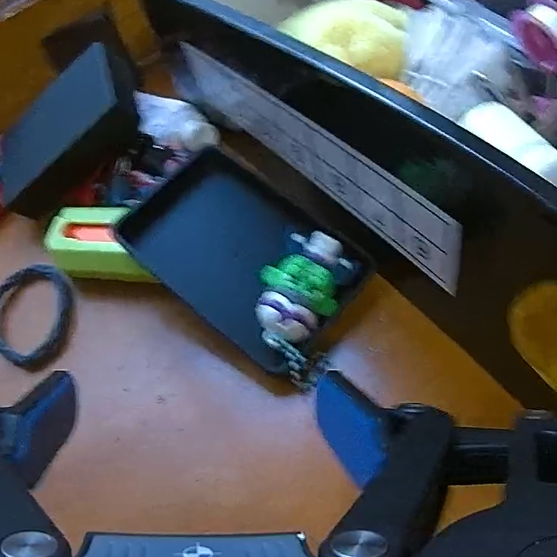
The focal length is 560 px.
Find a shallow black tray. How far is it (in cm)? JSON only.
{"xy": [215, 222], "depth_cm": 24.0}
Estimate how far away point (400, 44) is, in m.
0.247
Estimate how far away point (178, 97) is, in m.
0.353
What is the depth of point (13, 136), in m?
0.322
